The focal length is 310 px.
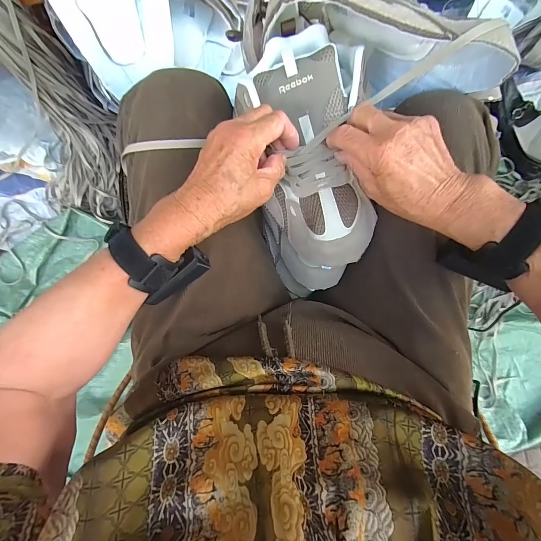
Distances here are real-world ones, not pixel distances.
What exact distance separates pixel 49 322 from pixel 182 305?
12.7 cm

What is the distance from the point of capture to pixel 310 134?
12.39 inches

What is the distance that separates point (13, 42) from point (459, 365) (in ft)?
2.67

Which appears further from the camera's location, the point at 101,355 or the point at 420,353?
the point at 420,353

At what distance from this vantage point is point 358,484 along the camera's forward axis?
0.18 metres

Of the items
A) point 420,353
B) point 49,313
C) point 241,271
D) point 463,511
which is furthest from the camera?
point 241,271

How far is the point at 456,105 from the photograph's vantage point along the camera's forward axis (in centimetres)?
34.9

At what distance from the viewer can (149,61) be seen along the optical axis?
1.819 feet

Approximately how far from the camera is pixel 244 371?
10.50 inches

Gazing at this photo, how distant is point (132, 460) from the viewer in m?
0.19

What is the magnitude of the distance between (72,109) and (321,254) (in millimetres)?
656

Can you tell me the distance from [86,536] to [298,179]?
32.0cm

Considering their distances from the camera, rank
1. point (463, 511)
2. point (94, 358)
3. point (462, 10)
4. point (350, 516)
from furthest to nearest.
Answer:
point (462, 10) → point (94, 358) → point (463, 511) → point (350, 516)

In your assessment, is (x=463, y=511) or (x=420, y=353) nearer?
(x=463, y=511)

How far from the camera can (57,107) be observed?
63.9 cm

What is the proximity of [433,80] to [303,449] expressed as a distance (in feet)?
1.33

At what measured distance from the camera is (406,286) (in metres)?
0.33

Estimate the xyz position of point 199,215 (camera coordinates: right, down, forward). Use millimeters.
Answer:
(-59, -46, 255)

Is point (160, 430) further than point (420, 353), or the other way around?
point (420, 353)

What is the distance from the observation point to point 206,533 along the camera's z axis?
172 millimetres

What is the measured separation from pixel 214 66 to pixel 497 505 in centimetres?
79.8

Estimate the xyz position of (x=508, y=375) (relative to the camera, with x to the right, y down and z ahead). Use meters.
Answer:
(0.566, 0.250, 0.731)

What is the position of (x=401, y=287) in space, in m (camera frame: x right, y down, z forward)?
(0.139, 0.018, 0.329)
